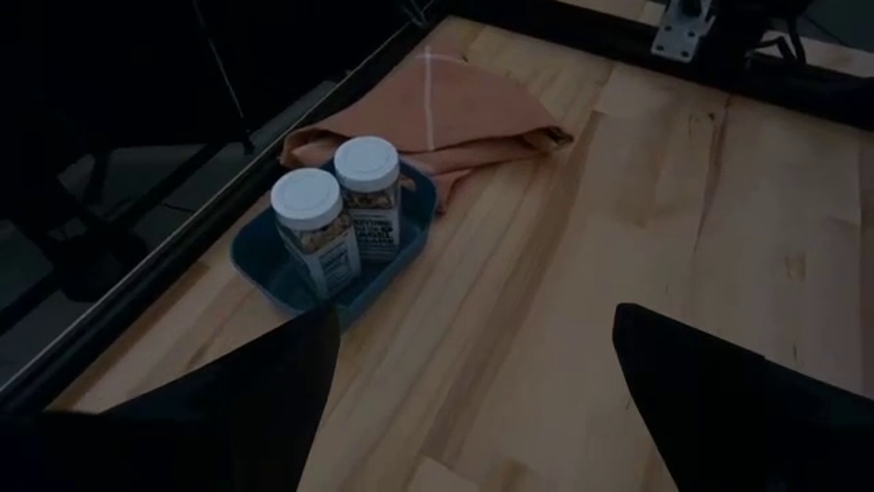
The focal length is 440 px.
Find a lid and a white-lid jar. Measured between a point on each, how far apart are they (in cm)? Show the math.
Lid: pixel (365, 156), depth ≈ 31.0 cm
White-lid jar: pixel (314, 223), depth ≈ 28.3 cm
Offset in the image plane ≈ 5.6 cm
Depth offset = 31.0 - 28.3 = 2.7 cm
Total distance = √(offset in the image plane² + depth offset²) = √(5.6² + 2.7²) = 6.2 cm
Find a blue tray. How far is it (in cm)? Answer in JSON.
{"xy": [260, 254], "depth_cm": 34.9}
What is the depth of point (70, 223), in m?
1.238
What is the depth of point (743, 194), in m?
0.446
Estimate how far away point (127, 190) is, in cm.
157.8
